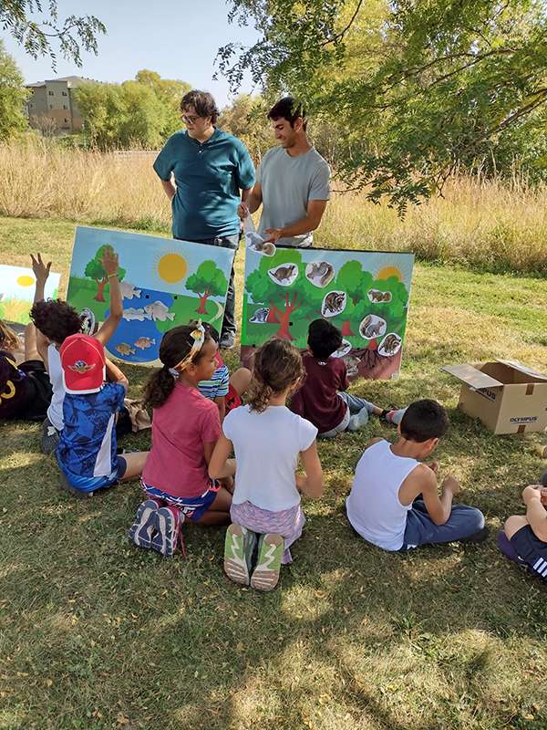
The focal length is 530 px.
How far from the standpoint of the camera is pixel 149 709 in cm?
199

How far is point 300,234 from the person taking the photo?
429 cm

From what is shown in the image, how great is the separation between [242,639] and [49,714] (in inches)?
30.5

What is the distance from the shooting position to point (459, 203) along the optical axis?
9750 millimetres

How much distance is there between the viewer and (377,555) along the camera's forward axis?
2.81 m

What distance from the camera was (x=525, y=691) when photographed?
2.14m

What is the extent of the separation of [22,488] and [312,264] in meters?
2.72

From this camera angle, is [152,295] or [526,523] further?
[152,295]

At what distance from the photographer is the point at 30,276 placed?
550 centimetres

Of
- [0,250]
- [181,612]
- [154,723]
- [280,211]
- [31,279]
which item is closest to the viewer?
[154,723]

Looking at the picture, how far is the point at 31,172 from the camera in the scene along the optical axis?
453 inches

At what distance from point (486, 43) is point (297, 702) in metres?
3.63

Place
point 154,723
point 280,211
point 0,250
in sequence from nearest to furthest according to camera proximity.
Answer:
point 154,723 < point 280,211 < point 0,250

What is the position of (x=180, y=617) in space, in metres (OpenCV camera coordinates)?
(-0.42, 1.12, 2.37)

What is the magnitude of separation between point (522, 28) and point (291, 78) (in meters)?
1.59

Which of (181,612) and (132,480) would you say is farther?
(132,480)

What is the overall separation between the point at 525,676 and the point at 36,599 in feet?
7.05

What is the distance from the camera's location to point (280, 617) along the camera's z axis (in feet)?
7.90

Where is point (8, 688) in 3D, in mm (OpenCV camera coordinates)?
(-1008, 1230, 2023)

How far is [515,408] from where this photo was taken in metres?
4.00

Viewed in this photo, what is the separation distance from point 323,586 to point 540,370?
12.0ft

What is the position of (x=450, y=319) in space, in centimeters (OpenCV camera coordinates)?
(216, -55, 646)
